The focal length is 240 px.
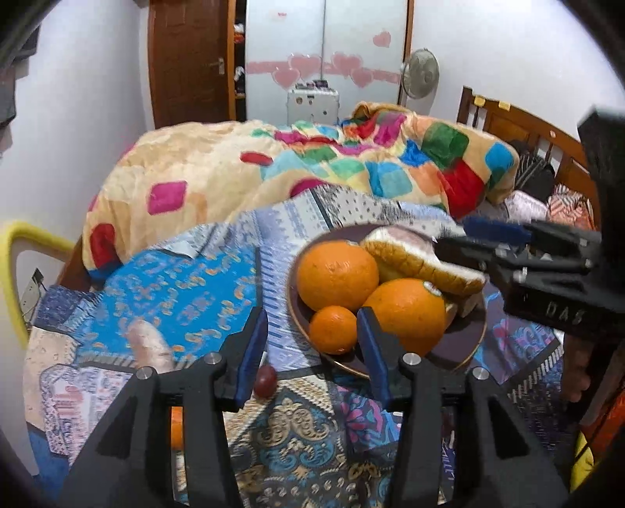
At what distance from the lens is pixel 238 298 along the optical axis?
219 mm

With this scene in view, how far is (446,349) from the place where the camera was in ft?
0.538

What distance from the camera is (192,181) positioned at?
1.475ft

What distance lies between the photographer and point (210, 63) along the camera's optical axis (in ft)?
5.401

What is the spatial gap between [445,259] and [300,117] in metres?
1.636

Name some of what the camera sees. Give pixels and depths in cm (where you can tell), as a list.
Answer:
- small orange (177, 428)
- colourful blanket (313, 164)
- wooden headboard (527, 129)
- red grape (266, 381): 14.6 cm
- peeled pomelo wedge (418, 258): 17.3 cm
- dark plate (465, 344): 16.0 cm

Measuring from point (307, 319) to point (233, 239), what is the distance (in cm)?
25.6

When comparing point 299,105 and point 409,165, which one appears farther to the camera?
point 299,105

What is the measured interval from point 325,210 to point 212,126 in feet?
2.249

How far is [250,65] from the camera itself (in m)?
1.410

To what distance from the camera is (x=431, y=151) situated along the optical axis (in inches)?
25.03

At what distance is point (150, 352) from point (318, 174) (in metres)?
0.452

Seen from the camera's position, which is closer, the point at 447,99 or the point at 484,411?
the point at 484,411

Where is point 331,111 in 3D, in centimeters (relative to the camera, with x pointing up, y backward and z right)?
(97.4, -145.8, 12.3)

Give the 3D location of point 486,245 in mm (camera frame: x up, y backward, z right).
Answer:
(3, -111, 98)

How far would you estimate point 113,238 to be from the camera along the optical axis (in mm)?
414

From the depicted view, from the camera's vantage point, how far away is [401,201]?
508mm

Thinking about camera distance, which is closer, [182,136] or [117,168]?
[117,168]
